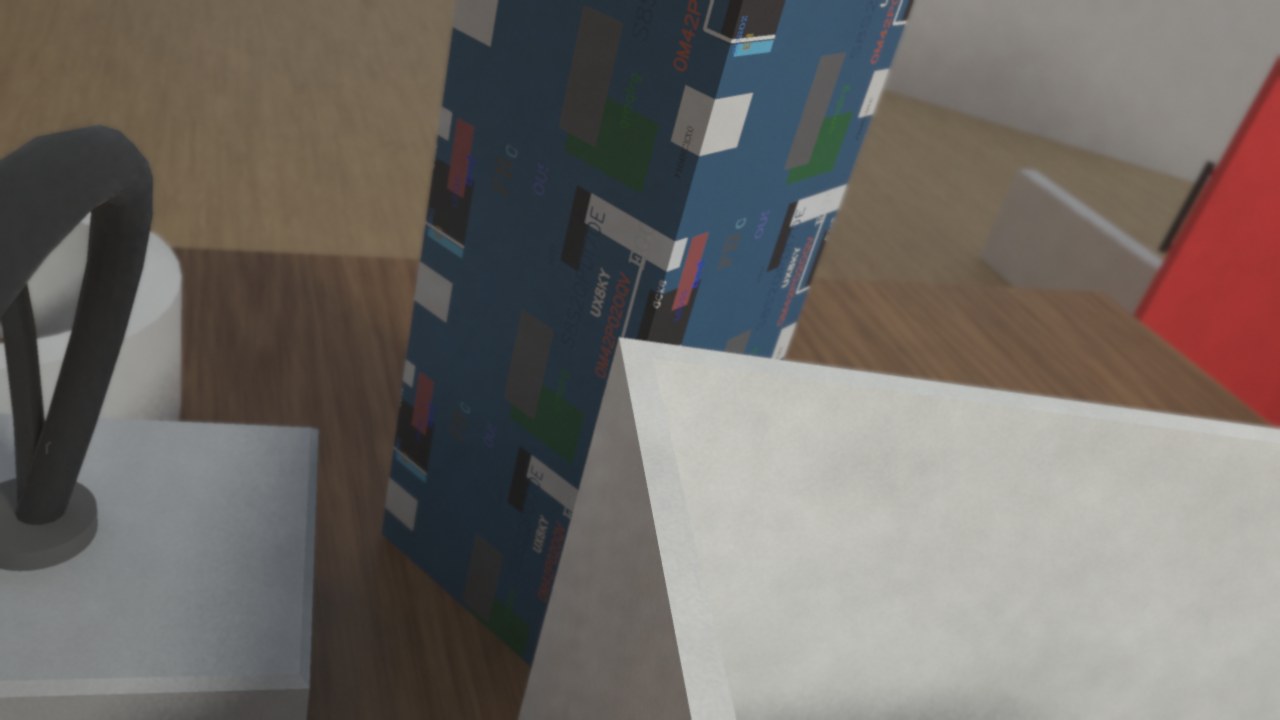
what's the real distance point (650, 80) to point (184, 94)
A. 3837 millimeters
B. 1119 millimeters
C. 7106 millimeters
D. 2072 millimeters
D
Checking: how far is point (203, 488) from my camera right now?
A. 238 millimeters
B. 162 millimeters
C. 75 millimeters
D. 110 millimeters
A
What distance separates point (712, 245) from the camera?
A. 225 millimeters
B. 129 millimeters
A
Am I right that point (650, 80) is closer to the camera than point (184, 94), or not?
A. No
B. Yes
B
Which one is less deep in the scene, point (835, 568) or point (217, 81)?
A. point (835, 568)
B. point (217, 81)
A
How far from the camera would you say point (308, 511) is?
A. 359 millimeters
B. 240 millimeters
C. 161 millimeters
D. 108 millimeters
B
